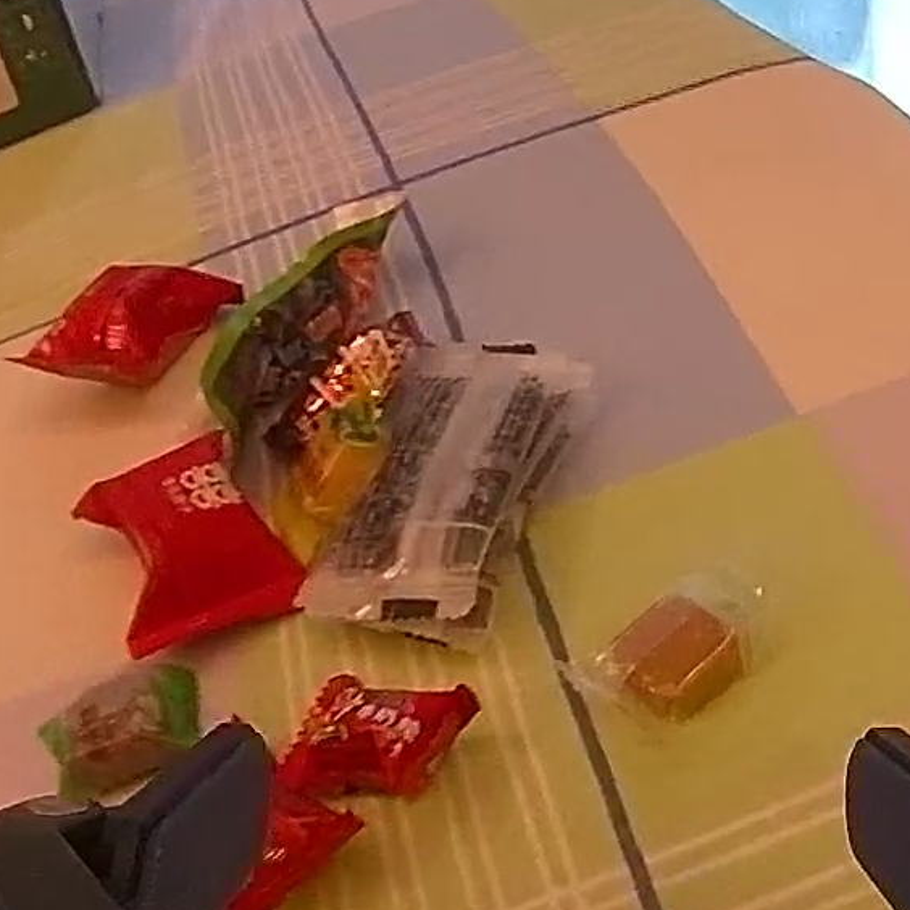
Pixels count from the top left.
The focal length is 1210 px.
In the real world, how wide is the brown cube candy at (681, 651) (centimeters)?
2.5 centimeters
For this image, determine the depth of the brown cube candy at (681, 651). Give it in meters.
0.249 meters
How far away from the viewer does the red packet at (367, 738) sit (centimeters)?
23.8 centimeters
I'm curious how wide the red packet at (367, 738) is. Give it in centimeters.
2.2 centimeters
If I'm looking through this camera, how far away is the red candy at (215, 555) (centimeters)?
28.8 centimeters
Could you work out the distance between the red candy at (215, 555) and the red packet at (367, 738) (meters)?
0.075 meters
